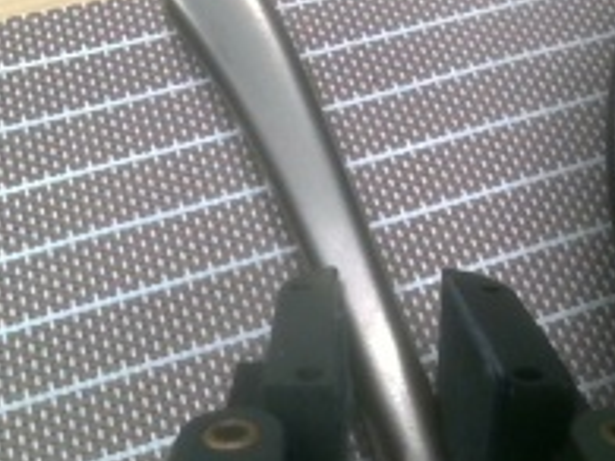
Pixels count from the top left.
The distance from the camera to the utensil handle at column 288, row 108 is 123 millimetres.
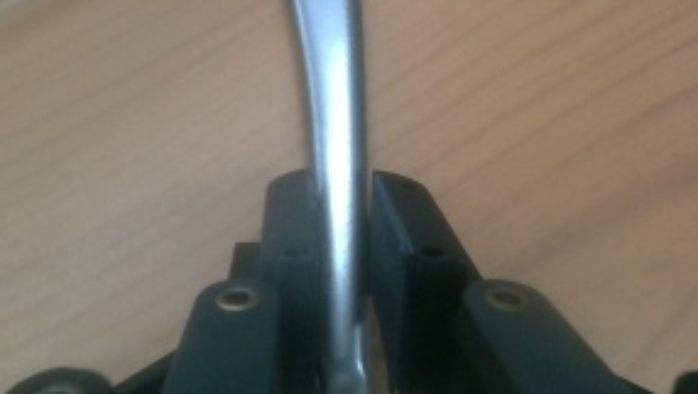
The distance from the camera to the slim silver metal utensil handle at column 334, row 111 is 99 millimetres.
